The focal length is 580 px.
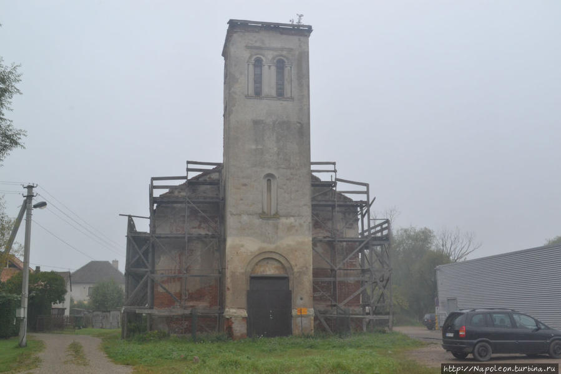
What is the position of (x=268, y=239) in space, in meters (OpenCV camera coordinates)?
(-0.61, 2.55, 28.19)

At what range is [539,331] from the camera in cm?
1841

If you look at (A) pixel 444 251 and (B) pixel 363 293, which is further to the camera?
(A) pixel 444 251

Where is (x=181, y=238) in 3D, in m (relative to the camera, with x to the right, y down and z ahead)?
(-5.23, 2.73, 30.56)

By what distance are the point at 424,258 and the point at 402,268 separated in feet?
26.8

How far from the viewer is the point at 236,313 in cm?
2714

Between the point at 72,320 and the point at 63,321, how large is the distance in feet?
8.71

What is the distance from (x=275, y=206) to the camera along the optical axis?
28.8 m

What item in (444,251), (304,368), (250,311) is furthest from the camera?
(444,251)

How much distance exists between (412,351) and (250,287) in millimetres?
8864

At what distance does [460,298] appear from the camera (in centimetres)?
3806

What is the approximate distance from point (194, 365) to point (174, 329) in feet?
43.2

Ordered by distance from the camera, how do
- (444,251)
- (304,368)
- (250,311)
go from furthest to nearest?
(444,251) > (250,311) > (304,368)

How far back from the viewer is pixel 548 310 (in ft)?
92.6

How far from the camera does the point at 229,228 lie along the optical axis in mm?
27969

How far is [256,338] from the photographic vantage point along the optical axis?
26578 mm

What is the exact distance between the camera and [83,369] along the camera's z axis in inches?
698

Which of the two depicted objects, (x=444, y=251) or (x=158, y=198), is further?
(x=444, y=251)

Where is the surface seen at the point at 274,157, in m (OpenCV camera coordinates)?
(-0.28, -1.47, 29.08)

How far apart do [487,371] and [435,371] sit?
1.31 m

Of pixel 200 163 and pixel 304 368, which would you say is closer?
pixel 304 368

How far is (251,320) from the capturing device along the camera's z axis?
27.4 meters

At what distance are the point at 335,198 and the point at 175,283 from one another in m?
9.64
